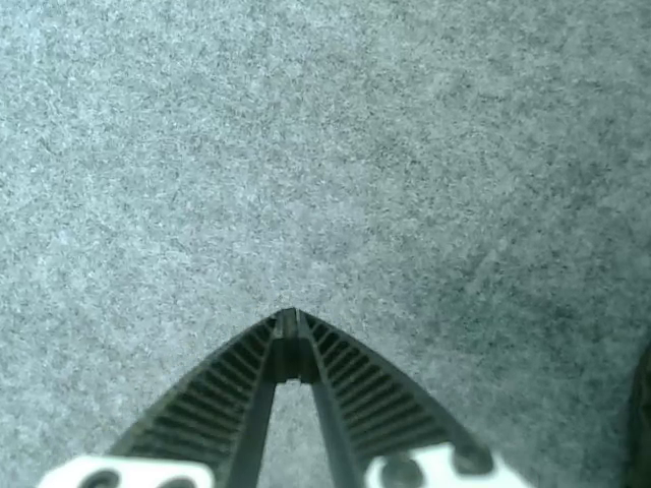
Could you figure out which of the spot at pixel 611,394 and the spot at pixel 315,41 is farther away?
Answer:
the spot at pixel 315,41
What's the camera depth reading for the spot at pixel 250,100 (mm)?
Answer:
about 231 mm
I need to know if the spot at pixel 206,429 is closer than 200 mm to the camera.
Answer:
yes
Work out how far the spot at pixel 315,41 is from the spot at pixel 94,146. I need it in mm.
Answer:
about 125 mm
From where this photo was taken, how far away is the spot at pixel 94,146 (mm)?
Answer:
about 237 mm
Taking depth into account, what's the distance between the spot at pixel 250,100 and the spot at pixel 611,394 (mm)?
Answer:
about 214 mm
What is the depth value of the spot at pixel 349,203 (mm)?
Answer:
about 220 mm
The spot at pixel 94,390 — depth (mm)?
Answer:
about 223 mm
